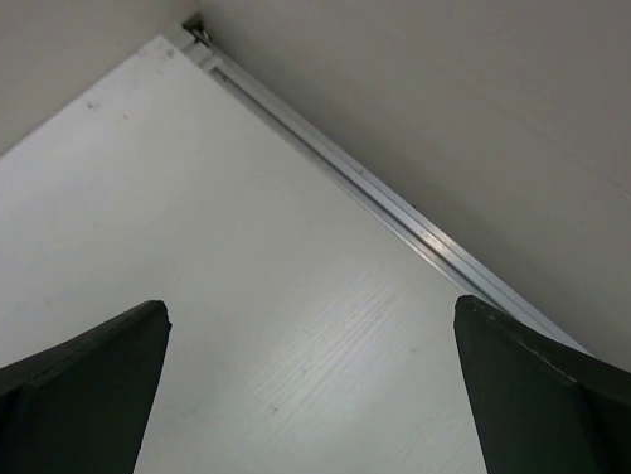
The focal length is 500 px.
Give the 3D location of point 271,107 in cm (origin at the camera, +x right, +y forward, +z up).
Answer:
(-4.6, 52.2, 13.4)

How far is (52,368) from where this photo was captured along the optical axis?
0.306 ft

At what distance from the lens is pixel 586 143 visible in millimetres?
279

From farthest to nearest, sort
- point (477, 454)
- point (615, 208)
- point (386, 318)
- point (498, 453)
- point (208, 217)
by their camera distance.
point (208, 217)
point (386, 318)
point (477, 454)
point (615, 208)
point (498, 453)

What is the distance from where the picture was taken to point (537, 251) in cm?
39.6

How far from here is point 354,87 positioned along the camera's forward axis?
43.6cm

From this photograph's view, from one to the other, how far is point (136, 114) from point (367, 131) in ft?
0.789

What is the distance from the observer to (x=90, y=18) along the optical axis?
0.493m

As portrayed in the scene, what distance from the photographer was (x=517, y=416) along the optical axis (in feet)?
0.323

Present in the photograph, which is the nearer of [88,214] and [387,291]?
[387,291]

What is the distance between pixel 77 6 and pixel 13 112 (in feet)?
0.402

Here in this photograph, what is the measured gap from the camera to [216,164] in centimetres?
48.7

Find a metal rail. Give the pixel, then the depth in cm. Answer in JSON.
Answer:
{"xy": [363, 184], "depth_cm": 47.2}

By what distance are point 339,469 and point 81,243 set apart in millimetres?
307

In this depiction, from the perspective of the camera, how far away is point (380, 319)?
41.4cm

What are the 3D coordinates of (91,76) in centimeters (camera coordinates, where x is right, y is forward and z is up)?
(-23.8, 53.4, 17.1)

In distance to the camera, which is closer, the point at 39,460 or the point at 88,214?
the point at 39,460

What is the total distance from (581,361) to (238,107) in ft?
1.525
